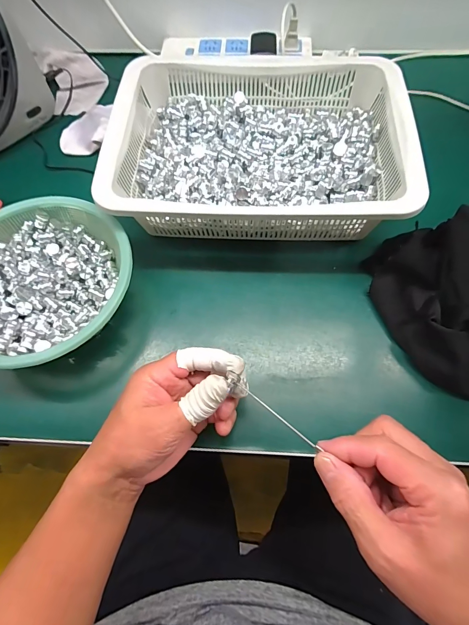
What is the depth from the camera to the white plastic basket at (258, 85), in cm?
39.7
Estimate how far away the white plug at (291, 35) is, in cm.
48.8
